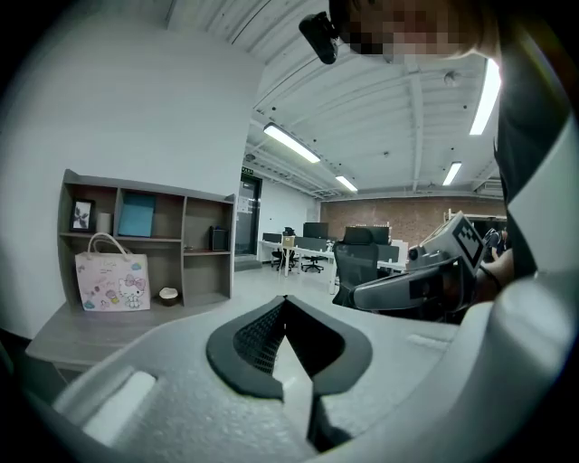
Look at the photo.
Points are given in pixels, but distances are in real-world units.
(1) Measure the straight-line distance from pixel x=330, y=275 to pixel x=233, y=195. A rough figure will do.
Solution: 3.2 metres.
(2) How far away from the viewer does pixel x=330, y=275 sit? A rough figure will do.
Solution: 3.3 metres.
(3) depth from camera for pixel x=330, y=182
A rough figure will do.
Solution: 4.1 metres.
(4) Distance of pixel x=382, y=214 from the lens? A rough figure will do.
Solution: 4.0 metres.
